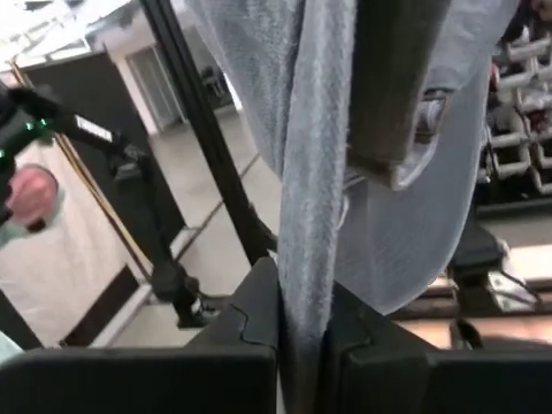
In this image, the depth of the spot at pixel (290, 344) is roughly 0.079 metres.
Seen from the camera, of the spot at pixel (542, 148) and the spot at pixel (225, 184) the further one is the spot at pixel (542, 148).
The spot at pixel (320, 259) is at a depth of 0.075 metres.
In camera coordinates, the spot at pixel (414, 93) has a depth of 0.099 metres.
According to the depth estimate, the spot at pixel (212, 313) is 0.893 metres from the camera.
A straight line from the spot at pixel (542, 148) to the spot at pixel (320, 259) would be 2.481 metres long.
